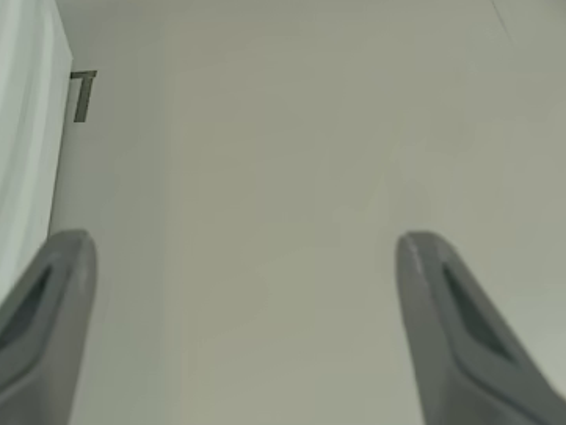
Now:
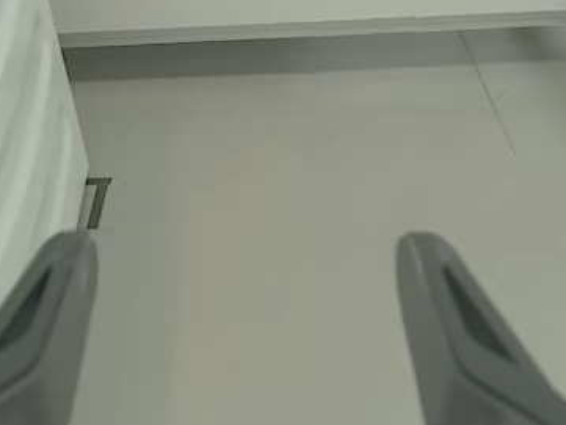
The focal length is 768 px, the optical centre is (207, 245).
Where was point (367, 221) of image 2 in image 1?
[360, 104]
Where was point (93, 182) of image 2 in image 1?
[78, 76]
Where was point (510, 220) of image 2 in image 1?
[502, 94]
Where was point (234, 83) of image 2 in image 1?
out of view
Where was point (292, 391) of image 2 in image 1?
[288, 269]
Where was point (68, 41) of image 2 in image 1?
out of view
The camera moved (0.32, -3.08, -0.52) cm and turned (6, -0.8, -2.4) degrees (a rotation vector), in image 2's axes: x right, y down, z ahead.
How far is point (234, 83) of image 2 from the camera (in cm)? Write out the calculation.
Match in image 1: out of view, so can't triangulate
Depth ≈ 96.8 cm
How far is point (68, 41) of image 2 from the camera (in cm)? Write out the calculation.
Match in image 1: out of view, so can't triangulate
Depth ≈ 90.6 cm
